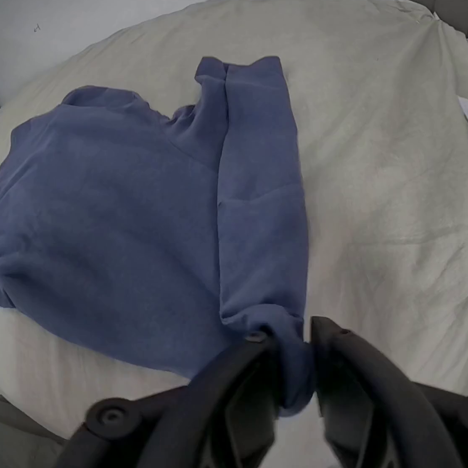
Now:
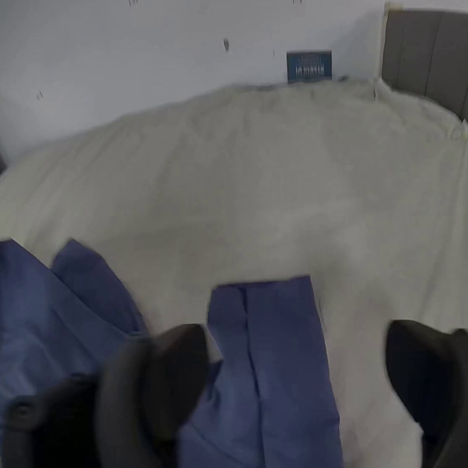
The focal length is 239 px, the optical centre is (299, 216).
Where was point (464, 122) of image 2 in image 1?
[434, 13]
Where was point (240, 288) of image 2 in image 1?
[224, 65]
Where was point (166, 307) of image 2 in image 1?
[161, 92]
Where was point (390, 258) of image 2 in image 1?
[347, 55]
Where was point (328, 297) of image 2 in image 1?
[293, 70]
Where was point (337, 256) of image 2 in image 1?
[303, 53]
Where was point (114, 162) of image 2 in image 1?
[118, 48]
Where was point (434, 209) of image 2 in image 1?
[391, 42]
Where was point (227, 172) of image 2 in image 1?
[220, 29]
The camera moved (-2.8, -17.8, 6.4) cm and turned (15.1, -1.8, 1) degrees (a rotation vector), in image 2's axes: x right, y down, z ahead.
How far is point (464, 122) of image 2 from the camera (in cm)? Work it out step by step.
Match in image 1: (434, 13)
Lens distortion: too large to triangulate
Depth by eye ≈ 41.3 cm
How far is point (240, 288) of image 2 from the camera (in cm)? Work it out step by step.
Match in image 1: (224, 65)
Lens distortion: too large to triangulate
Depth by eye ≈ 21.6 cm
